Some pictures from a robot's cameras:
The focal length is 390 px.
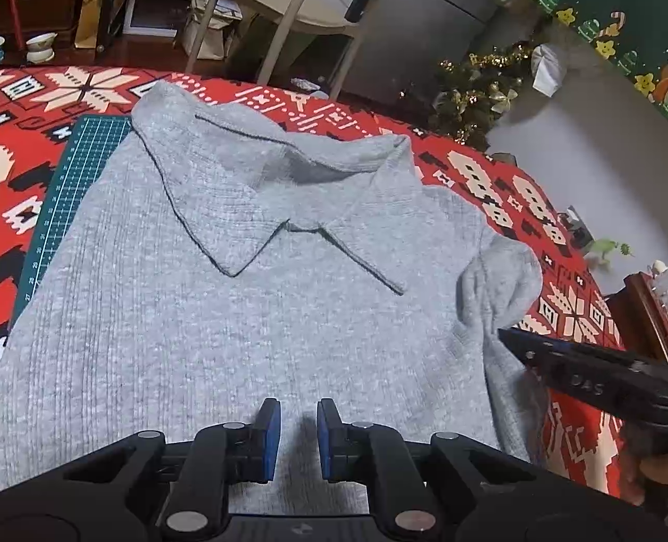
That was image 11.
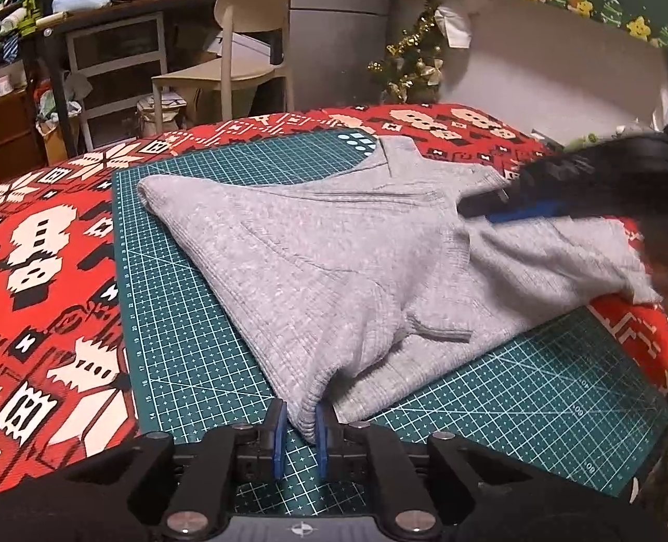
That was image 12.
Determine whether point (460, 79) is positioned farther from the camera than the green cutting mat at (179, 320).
Yes
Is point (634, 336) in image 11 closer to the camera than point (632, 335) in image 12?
No
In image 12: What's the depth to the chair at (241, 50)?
About 141.1 centimetres
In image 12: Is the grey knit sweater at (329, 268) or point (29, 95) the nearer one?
The grey knit sweater at (329, 268)
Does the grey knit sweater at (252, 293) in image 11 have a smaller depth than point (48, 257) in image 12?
Yes
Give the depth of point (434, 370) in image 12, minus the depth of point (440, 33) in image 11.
-119.4 centimetres
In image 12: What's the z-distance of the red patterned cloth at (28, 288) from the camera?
About 21.6 centimetres
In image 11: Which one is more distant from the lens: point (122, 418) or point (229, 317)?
Point (229, 317)
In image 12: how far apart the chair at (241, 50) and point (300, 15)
About 29.2 centimetres
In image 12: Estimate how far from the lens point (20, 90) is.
About 106.8 centimetres
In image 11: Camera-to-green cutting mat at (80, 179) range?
About 20.5 centimetres
